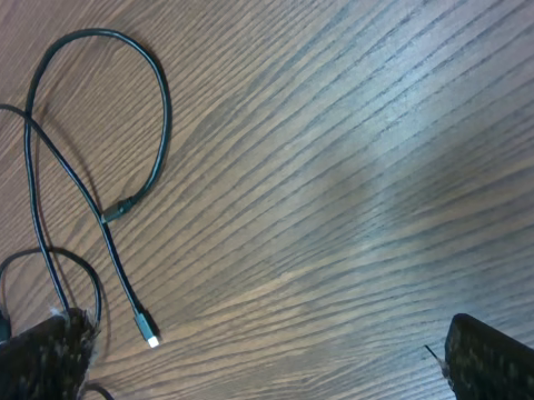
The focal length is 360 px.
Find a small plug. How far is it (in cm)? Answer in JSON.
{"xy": [147, 327], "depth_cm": 30.2}
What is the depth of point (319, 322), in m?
0.24
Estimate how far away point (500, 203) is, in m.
0.19
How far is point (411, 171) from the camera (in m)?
0.20
